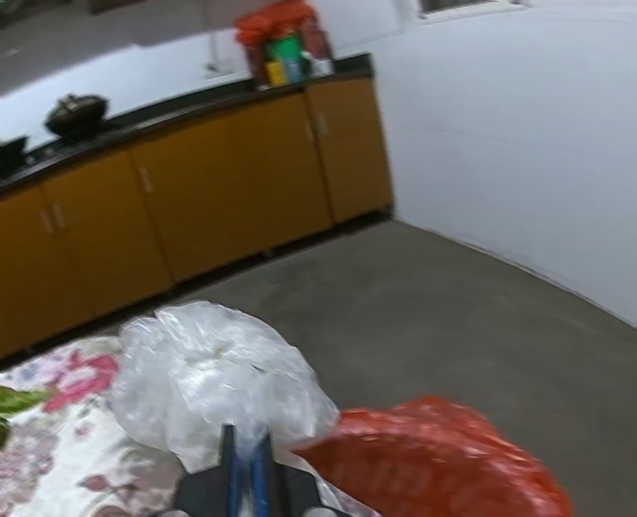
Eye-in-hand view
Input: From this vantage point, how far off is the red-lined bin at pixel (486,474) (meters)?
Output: 0.261 m.
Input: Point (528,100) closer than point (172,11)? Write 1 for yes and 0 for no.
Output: 1
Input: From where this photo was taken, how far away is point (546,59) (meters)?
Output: 1.107 m.
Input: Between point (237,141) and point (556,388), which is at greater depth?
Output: Point (237,141).
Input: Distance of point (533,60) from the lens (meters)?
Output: 1.155 m.
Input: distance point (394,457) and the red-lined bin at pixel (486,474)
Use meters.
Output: 0.079 m.
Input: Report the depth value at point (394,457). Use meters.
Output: 0.307 m.
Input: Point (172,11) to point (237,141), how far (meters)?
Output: 0.971 m.
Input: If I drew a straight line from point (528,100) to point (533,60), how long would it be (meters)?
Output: 0.147 m.
